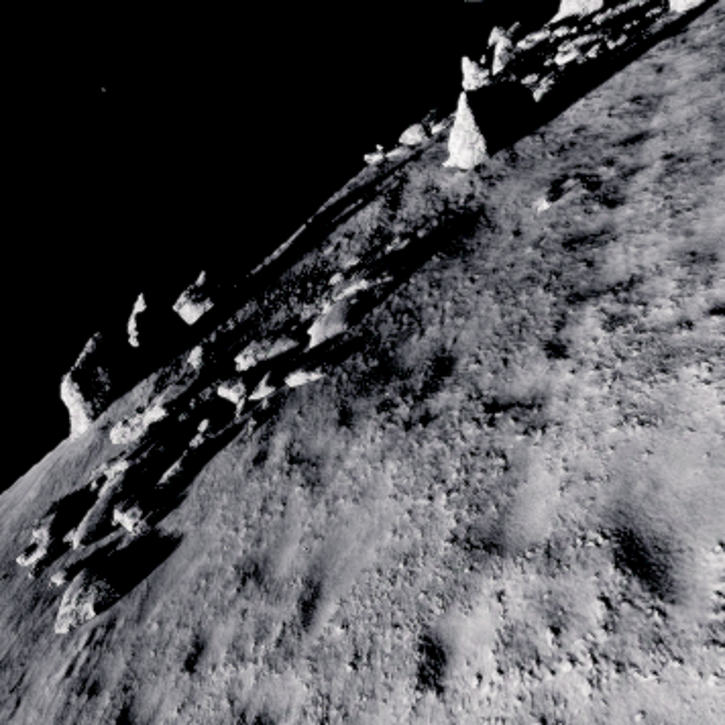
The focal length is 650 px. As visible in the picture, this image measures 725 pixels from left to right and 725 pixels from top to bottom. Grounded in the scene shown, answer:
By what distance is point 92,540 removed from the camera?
46.2 feet

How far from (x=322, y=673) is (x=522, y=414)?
3.36m

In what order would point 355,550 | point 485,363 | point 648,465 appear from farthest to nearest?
point 485,363, point 355,550, point 648,465

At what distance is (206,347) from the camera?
20.0 meters

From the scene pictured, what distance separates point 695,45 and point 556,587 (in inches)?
634

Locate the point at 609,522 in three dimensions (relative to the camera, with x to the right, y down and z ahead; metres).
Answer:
(1.90, 1.21, 4.95)

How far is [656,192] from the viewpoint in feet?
31.9

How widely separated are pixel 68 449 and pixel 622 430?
20.5 m

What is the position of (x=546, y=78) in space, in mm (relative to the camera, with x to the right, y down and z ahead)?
(6705, -10325, 22707)

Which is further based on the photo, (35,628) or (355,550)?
(35,628)

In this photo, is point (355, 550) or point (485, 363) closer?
point (355, 550)

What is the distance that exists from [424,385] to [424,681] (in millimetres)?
5207

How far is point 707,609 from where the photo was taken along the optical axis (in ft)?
12.3

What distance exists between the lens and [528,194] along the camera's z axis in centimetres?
1448

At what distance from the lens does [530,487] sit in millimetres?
6188

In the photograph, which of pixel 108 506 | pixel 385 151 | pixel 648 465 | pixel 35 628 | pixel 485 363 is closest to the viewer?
pixel 648 465

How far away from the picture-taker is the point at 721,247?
22.5 ft

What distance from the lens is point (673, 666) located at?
367 centimetres

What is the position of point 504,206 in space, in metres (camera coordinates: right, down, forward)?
(3.36, -3.70, 15.00)

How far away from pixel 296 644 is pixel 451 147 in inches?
631

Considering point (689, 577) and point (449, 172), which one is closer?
point (689, 577)

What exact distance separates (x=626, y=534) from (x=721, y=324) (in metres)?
2.37

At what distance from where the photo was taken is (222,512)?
11239 millimetres
